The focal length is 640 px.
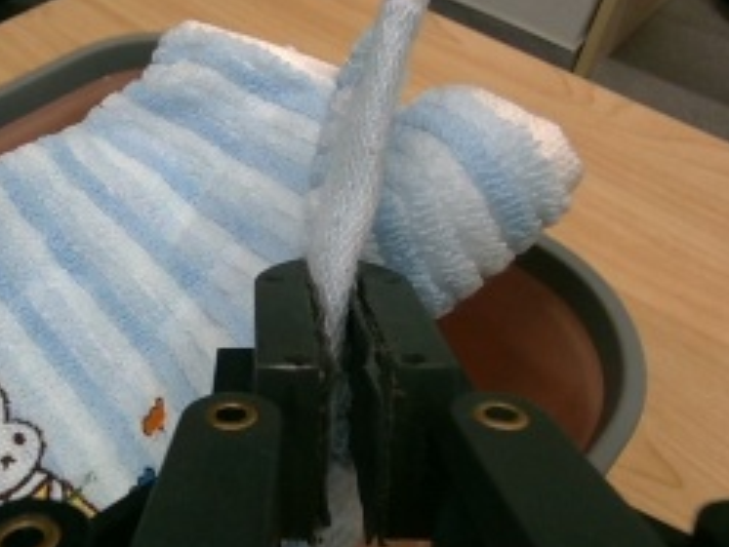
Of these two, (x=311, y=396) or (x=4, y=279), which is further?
(x=4, y=279)

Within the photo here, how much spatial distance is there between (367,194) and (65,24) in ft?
1.133

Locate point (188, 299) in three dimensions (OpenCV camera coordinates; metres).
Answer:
(-0.045, 0.007, 0.157)

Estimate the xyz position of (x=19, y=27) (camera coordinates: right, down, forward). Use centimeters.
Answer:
(-20.9, -15.0, 36.0)

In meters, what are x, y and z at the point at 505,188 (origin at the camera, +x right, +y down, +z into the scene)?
(0.028, -0.018, 0.138)

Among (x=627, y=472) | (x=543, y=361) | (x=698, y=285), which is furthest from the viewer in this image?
(x=698, y=285)

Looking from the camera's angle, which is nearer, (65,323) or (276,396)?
(276,396)

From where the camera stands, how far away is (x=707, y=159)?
13.23 inches

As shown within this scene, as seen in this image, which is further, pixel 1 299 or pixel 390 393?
pixel 1 299

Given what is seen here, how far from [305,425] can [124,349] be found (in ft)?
0.289

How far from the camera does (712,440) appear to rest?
239 mm

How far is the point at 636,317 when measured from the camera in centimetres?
27.0

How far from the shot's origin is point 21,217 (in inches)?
6.36

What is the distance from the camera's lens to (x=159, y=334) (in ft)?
0.495

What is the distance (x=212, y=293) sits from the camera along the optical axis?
157mm

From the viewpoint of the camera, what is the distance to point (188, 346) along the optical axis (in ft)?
0.481

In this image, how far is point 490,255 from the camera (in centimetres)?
14.0

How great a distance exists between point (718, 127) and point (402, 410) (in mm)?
1440

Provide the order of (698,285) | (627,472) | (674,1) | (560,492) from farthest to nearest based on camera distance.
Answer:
(674,1) → (698,285) → (627,472) → (560,492)

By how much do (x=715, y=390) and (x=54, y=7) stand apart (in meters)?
0.404

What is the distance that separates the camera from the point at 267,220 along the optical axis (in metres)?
0.166

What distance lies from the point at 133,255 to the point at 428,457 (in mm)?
113
